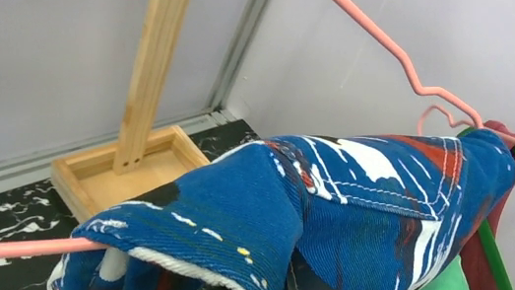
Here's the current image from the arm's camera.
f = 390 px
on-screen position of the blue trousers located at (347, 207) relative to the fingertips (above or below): above
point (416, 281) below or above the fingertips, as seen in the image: below
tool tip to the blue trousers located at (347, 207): 0.035 meters
